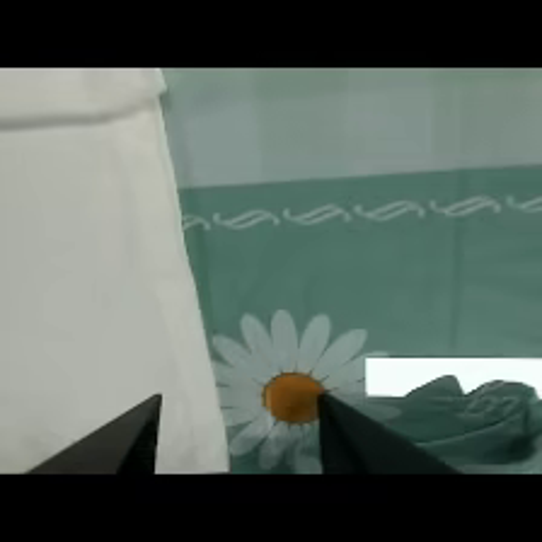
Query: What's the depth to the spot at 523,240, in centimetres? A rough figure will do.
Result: 28cm
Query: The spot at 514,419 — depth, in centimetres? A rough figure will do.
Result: 32cm
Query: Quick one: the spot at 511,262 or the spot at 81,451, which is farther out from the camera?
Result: the spot at 511,262
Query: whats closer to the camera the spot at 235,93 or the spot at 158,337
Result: the spot at 235,93
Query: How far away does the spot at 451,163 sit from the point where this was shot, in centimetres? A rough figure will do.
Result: 27cm
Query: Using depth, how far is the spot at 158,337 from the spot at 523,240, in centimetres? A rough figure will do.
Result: 20cm
